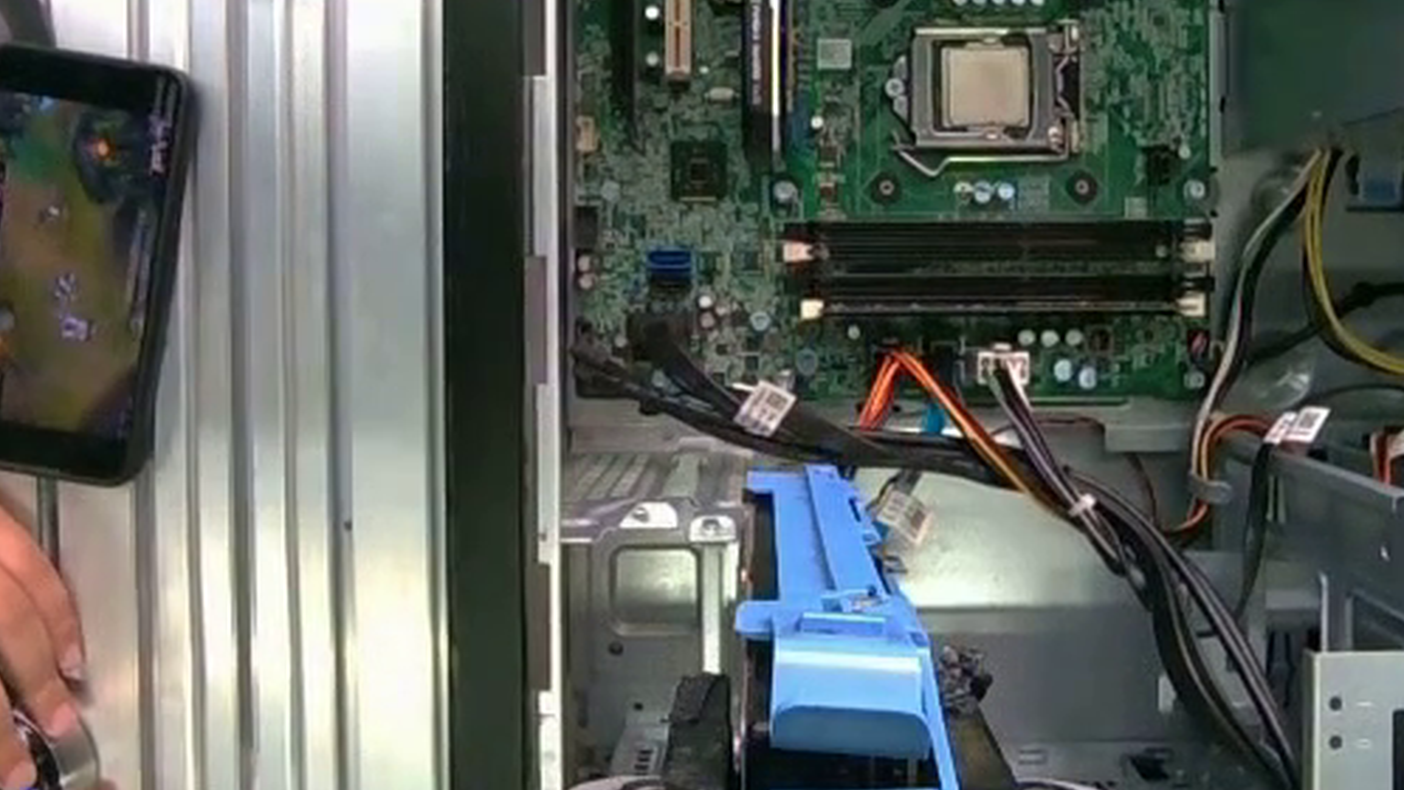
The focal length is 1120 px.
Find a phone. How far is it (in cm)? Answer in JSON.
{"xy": [77, 176], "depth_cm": 42.8}
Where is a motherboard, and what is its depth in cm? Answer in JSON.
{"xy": [892, 102], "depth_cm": 42.2}
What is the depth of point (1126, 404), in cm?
43.4
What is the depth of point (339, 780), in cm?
44.2
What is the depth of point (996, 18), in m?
0.423
